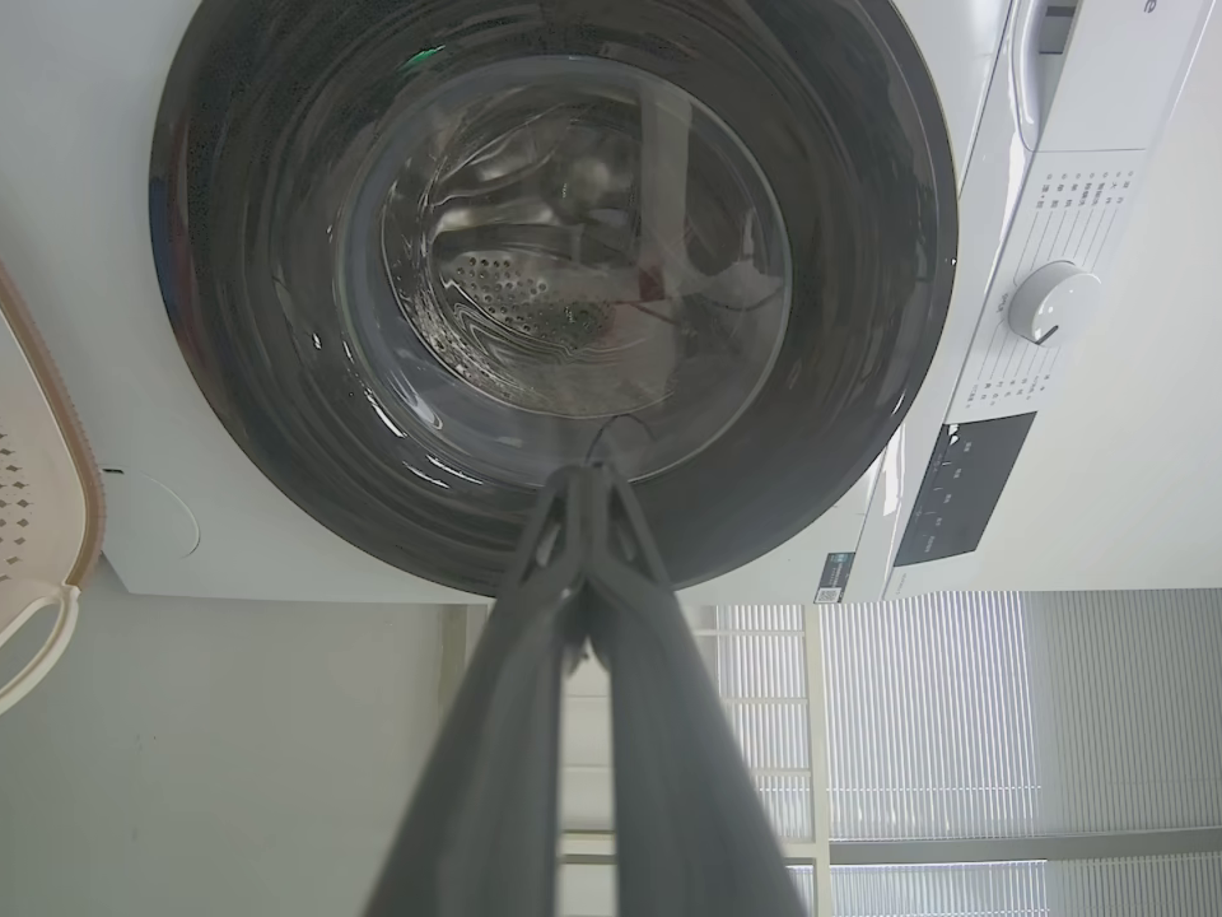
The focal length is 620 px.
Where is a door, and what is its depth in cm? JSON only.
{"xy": [261, 422], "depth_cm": 42.5}
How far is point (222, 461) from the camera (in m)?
0.506
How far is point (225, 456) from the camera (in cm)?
50.2
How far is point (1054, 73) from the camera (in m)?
0.356
